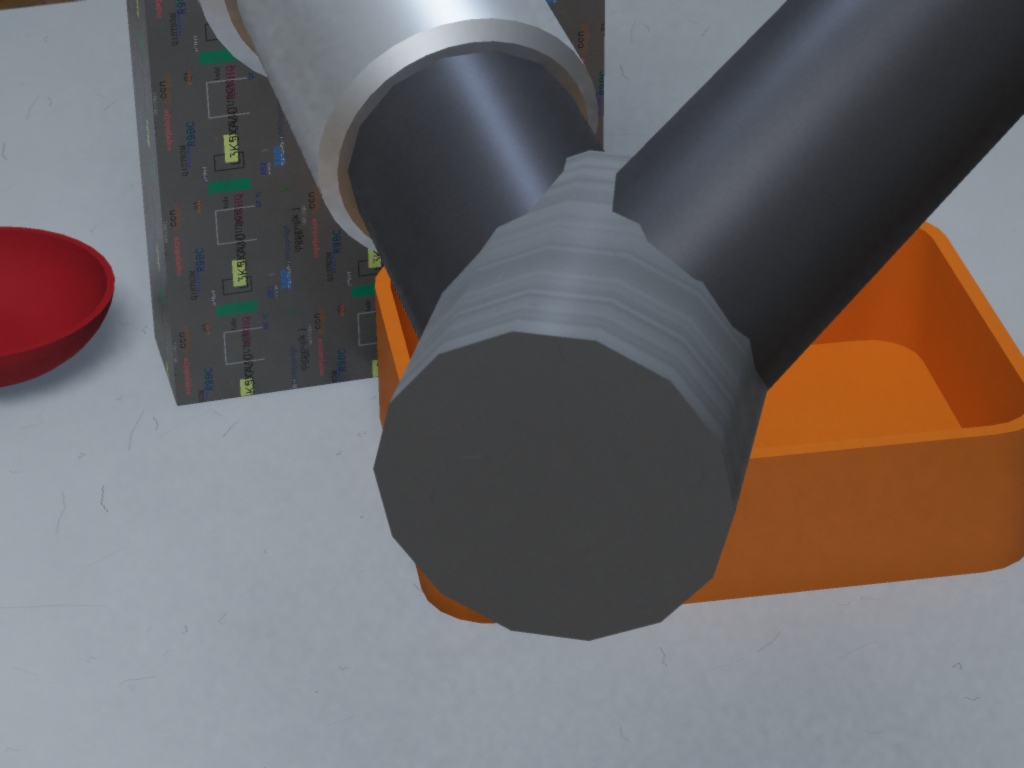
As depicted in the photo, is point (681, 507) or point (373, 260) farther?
point (373, 260)

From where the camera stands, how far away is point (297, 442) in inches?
41.36

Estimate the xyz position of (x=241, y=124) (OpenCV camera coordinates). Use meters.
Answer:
(-0.099, -0.095, 1.019)

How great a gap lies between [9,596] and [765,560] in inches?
10.32

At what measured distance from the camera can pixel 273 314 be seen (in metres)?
1.063

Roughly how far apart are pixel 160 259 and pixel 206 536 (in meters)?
0.119

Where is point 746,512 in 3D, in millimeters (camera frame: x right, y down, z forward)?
(80, 44, 945)

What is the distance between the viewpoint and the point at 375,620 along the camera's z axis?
954 millimetres

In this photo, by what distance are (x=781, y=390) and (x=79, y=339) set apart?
27.1 centimetres

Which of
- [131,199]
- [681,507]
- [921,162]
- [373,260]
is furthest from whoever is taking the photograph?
[131,199]

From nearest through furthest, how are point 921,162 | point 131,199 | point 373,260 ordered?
point 921,162 < point 373,260 < point 131,199

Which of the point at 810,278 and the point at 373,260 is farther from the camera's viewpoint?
the point at 373,260

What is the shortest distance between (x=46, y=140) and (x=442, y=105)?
2.630ft

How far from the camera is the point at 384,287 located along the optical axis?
1035mm

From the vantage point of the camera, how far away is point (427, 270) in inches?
18.83

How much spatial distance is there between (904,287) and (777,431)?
87mm

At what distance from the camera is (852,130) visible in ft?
1.534

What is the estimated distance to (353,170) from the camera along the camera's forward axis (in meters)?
0.511

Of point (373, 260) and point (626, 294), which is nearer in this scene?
point (626, 294)

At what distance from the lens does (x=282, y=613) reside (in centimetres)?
95.7

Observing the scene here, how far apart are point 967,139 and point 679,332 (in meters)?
0.074

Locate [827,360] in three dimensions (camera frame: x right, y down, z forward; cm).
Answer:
(12.4, -0.9, 109.4)

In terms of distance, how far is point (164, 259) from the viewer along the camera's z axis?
104.1 centimetres
